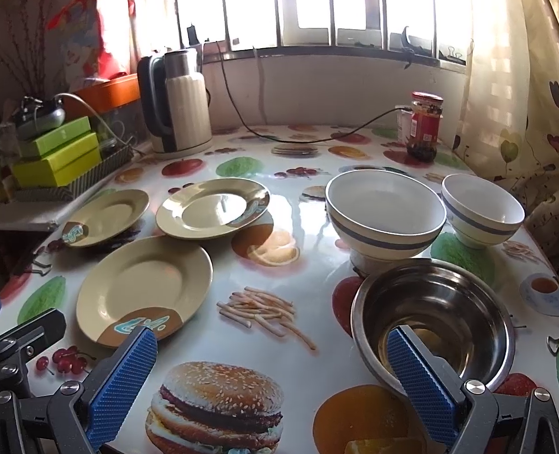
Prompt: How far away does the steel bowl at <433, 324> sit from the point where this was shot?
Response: 7.7 in.

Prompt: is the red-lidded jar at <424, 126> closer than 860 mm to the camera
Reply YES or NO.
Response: YES.

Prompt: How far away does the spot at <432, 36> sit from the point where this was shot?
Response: 21.1 in, roughly.

